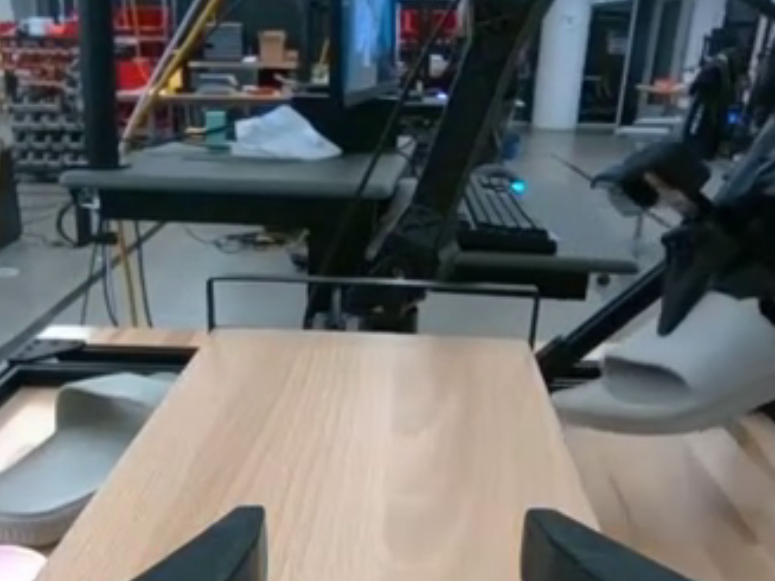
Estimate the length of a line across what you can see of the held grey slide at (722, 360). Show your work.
True span ~ 8.0 cm
Edge pixels: (698, 307), (746, 413)
Apparent span = sqrt((746 - 698)**2 + (413 - 307)**2) = 116 px
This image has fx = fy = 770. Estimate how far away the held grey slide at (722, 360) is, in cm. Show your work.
Depth = focal length * true span / apparent span = 770 * 8.0 / 116 = 53.1 cm
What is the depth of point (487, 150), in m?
0.658
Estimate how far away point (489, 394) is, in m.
0.385
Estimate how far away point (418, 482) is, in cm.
31.6
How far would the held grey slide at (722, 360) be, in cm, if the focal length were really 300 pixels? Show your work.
Depth = focal length * true span / apparent span = 300 * 8.0 / 116 = 20.7 cm
